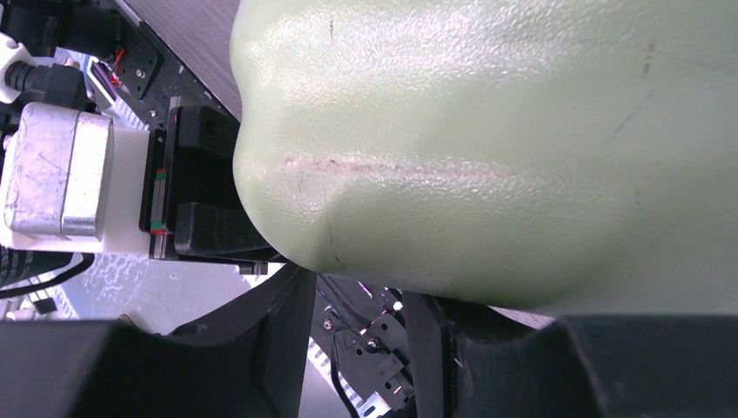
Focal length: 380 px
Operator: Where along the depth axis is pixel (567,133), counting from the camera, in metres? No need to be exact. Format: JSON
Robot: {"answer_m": 0.06}
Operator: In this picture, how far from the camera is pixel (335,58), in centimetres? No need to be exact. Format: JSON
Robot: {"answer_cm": 8}
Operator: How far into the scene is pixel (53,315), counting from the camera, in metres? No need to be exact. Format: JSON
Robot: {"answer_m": 0.66}
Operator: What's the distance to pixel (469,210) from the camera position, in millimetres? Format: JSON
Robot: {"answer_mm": 70}
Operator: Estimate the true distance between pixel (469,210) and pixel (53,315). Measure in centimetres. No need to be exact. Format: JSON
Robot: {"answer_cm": 83}
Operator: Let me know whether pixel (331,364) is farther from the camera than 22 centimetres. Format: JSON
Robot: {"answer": true}
